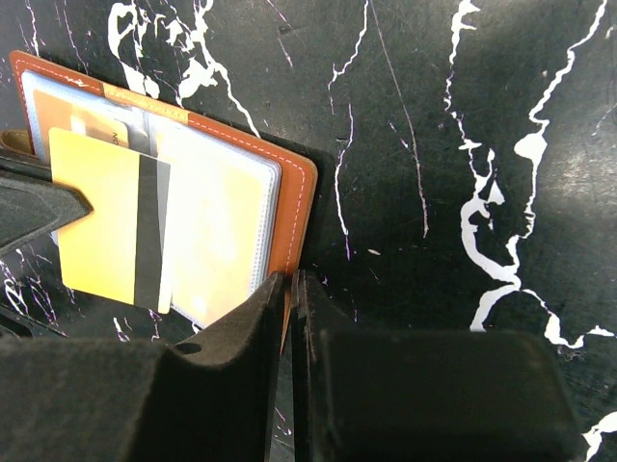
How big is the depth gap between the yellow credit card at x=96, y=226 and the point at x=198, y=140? 2.9 centimetres
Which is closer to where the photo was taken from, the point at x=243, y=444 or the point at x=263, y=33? The point at x=243, y=444
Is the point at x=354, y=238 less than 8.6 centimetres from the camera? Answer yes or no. No
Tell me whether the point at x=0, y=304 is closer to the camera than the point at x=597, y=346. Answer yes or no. No
